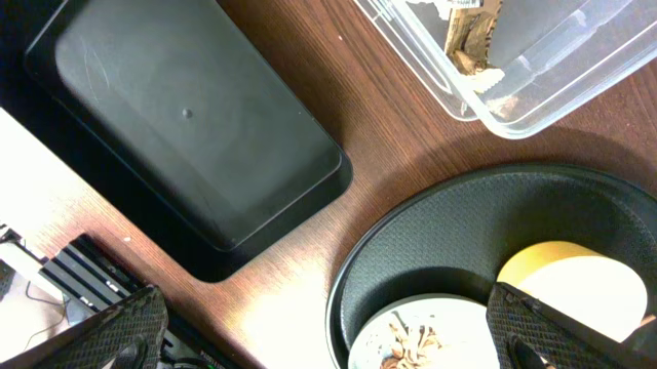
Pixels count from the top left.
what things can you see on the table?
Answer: there's a black rectangular tray, a clear plastic bin with brown and white bits, and a round black tray holding a yellow cup-like item and a white dish of brownish scraps.
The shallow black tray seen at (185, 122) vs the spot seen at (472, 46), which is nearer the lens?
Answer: That's the spot seen at (472, 46).
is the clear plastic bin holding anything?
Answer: yes, there's some brown and white stuff in it.
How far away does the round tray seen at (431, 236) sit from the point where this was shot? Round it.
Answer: About 0.33 m.
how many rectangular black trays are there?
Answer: just one
